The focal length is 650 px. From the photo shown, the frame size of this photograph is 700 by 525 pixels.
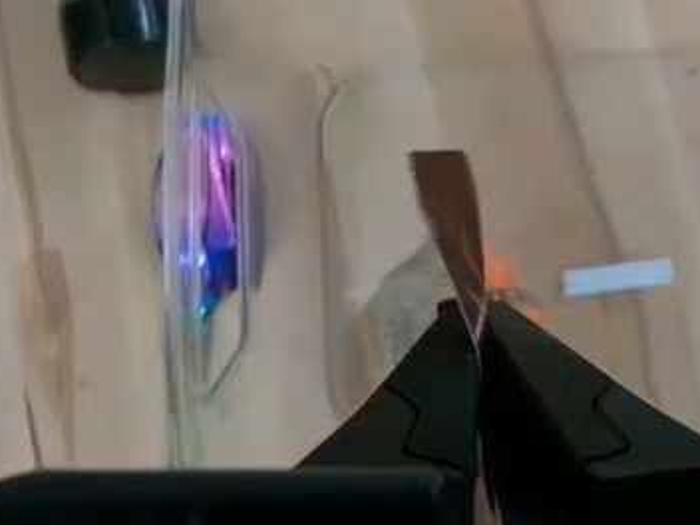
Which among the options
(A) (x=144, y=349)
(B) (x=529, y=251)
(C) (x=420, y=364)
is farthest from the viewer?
(A) (x=144, y=349)

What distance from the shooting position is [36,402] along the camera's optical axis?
0.861 feet

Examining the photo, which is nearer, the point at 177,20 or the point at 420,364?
the point at 420,364

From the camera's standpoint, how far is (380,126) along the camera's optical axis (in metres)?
0.248

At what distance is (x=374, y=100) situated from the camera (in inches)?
9.79

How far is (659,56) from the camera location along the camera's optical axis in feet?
0.759

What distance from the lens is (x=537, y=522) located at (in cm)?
7.8

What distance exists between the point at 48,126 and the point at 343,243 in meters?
0.127

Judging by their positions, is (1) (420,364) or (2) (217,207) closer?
(1) (420,364)

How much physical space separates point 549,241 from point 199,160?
0.439ft

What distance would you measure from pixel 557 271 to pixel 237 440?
0.437ft

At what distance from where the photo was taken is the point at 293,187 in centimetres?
25.2

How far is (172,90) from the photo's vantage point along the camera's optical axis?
0.261 metres

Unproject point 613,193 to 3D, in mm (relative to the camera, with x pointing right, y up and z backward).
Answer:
(98, 25, -231)

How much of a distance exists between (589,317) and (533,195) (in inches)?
1.93

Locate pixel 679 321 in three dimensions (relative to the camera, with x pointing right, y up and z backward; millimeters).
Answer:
(120, -22, -225)

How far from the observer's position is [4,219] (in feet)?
0.885

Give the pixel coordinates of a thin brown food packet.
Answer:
(448, 231)
